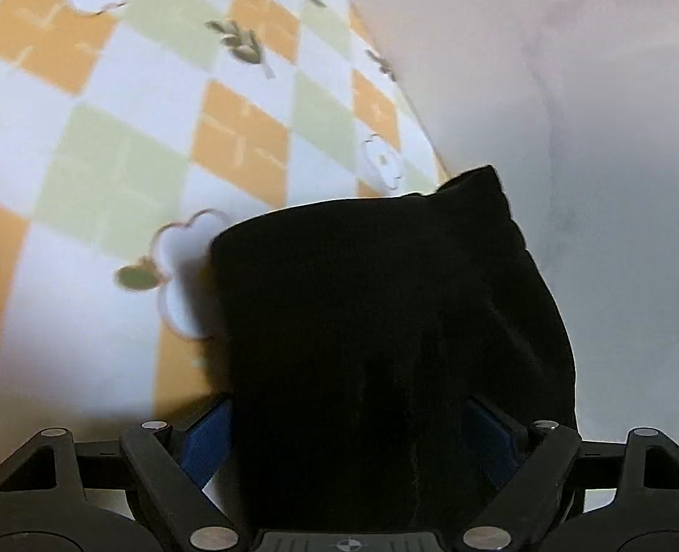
the round white marble table @ x=637, y=182 distance from viewpoint: 0.30 m
viewer distance to the spot at x=337, y=328: 0.15 m
depth reading for the black pants @ x=389, y=331: 0.15 m
the spot at x=36, y=64 depth (from camera): 0.13 m
the spot at x=543, y=72 depth estimate: 0.31 m
